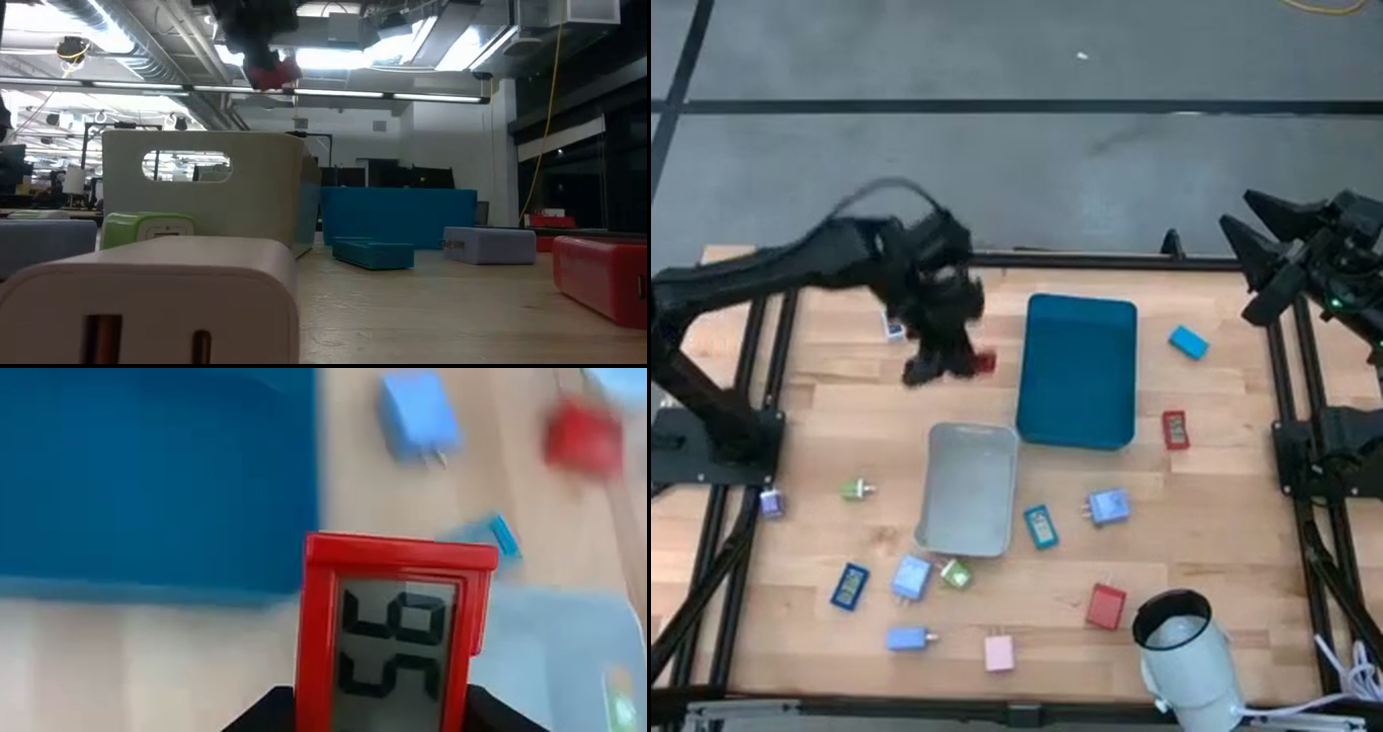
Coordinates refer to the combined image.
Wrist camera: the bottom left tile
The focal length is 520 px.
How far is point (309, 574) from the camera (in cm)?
9.4
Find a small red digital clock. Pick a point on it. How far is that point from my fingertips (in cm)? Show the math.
Where the fingertips would meet: pixel (371, 709), depth ~ 11.0 cm
Small red digital clock: pixel (391, 718), depth ~ 9.7 cm
Forward = object depth - fingertip depth = 9.7 - 11.0 = -1.3 cm
Right of the fingertips ~ 0.3 cm
Down from the fingertips ~ 0.0 cm
Total distance = sqrt(forward**2 + right**2 + down**2) = sqrt((-1.3)**2 + 0.3**2 + 0.0**2) = 1.3 cm
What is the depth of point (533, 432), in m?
0.42
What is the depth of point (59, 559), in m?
0.30
